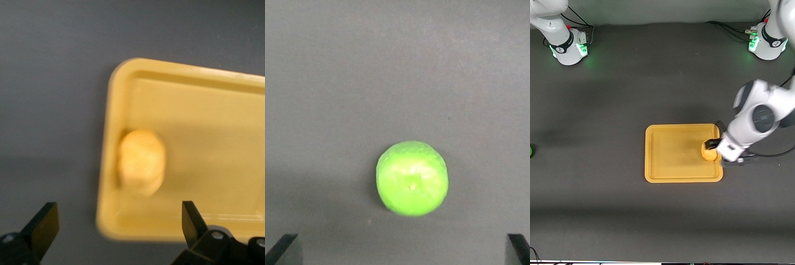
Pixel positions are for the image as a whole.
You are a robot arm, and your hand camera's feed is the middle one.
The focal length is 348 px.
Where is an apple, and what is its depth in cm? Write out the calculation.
Pixel: (413, 179)
Edges: (376, 184), (447, 173)
Apparent size = sqrt((447 - 376)^2 + (184 - 173)^2) = 72 px
True size ≈ 6.8 cm
Distance from the camera = focal length * true size / apparent size = 348 * 6.8 / 72 = 32.9 cm
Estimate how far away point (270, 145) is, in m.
0.38
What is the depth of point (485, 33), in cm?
38.1
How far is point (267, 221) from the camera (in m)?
0.38
